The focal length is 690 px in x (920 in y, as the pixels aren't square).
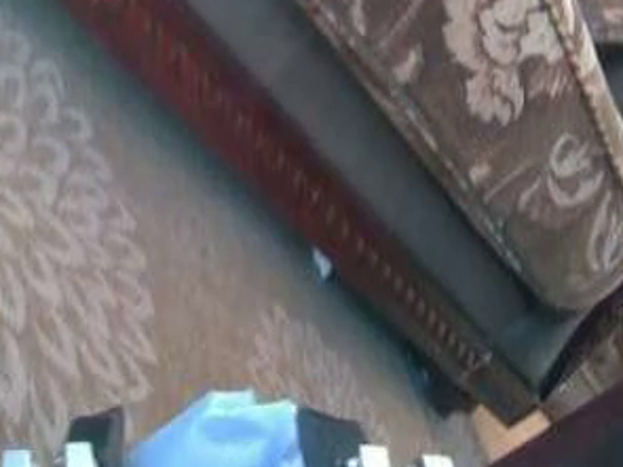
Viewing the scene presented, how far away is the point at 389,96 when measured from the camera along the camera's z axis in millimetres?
757

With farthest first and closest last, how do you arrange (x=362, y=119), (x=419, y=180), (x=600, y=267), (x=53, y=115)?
(x=600, y=267), (x=419, y=180), (x=362, y=119), (x=53, y=115)

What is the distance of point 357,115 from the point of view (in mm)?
875

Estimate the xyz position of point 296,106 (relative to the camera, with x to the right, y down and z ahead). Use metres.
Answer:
(-0.021, -0.116, 0.847)

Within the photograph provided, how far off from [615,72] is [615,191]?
331mm

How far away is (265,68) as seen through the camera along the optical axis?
2.614ft

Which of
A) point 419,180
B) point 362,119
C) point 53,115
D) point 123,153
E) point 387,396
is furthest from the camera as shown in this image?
point 387,396

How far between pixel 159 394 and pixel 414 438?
70.6cm

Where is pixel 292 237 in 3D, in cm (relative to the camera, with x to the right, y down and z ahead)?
(-3.7, 0.4, 117.2)

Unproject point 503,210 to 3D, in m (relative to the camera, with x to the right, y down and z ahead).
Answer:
(0.235, -0.023, 0.929)

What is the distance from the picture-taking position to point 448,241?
1090 millimetres

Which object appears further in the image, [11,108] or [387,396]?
[387,396]

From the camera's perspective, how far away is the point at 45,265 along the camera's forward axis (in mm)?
594

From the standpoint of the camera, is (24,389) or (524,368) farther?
(524,368)

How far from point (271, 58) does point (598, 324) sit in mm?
824

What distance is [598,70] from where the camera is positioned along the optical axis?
3.043ft

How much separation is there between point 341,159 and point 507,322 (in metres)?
0.492

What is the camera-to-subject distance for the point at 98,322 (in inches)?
24.64

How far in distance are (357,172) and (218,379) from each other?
30.2 cm

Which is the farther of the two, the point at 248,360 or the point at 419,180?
the point at 419,180

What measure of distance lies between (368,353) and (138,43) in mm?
686

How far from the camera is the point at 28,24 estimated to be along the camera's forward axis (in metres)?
0.738

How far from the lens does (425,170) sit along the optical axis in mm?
969
